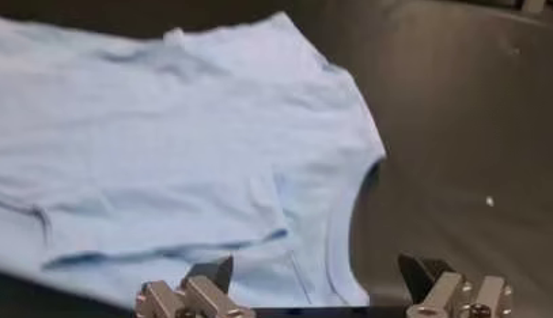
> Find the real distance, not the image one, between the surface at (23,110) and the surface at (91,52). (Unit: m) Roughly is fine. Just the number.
0.11
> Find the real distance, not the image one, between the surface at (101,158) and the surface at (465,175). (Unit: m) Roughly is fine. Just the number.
0.32
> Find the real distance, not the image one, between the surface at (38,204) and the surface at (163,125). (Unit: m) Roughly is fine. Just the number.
0.13
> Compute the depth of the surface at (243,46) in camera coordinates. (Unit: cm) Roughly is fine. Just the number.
53
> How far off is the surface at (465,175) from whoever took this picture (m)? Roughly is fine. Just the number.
0.39
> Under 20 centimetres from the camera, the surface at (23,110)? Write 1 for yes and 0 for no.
0
